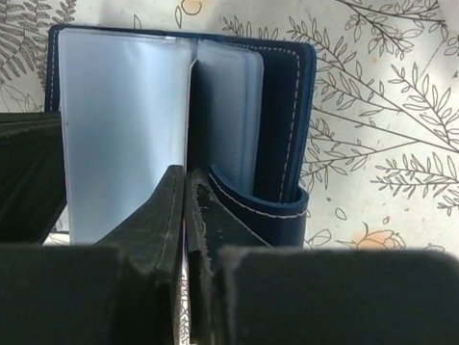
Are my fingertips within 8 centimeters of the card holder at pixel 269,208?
Yep
